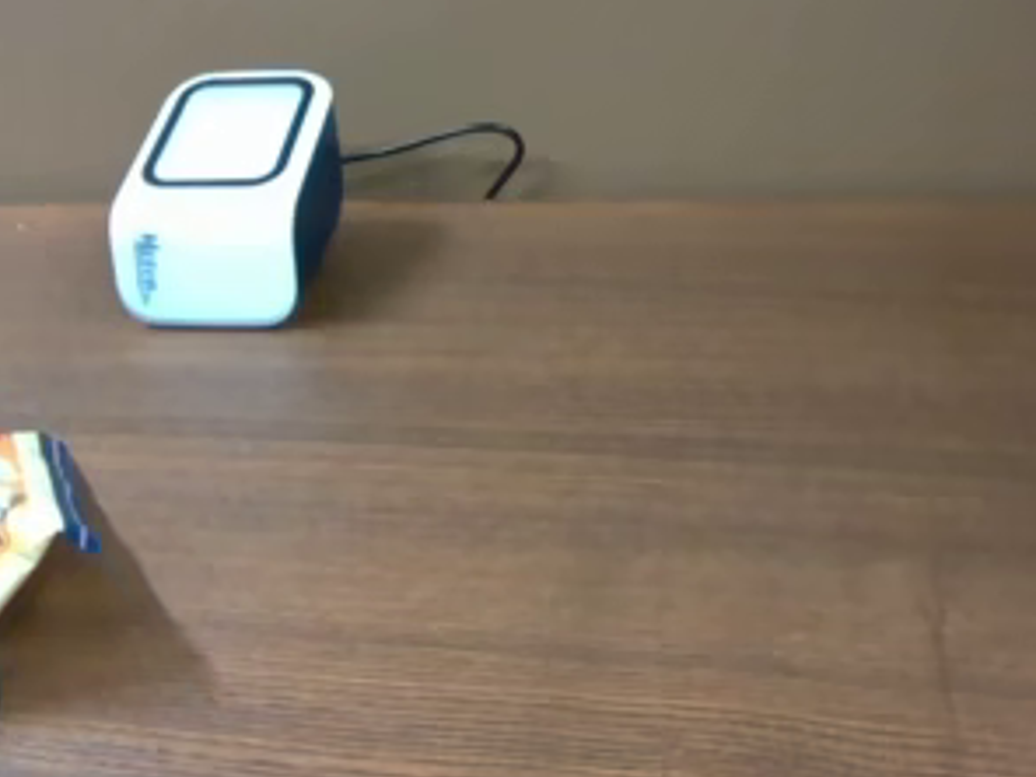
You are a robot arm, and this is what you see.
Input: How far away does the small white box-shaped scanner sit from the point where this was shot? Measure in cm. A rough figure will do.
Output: 51
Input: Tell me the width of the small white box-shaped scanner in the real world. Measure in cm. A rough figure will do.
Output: 10
